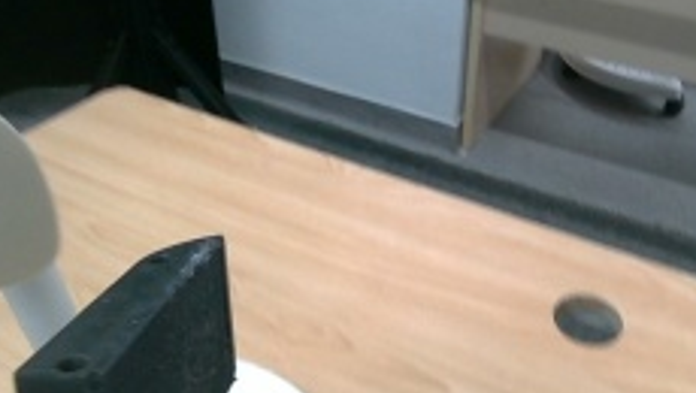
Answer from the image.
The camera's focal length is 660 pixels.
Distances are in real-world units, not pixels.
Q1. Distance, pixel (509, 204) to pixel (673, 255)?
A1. Approximately 0.38 m

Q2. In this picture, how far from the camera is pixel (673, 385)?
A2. Approximately 0.40 m

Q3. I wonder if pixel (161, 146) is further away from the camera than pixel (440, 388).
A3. Yes

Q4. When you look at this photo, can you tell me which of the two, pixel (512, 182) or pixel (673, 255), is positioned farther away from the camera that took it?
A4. Pixel (512, 182)

